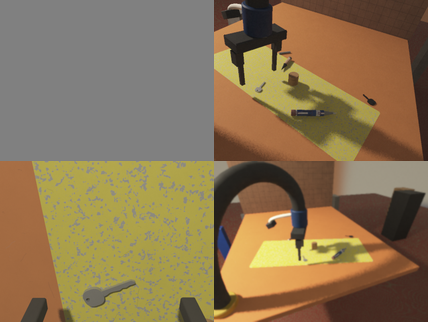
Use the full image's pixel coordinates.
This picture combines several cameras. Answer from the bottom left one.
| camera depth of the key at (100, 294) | 215 mm |
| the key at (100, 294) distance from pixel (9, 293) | 91 mm |
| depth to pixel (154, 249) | 199 mm |
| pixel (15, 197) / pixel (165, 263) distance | 142 mm |
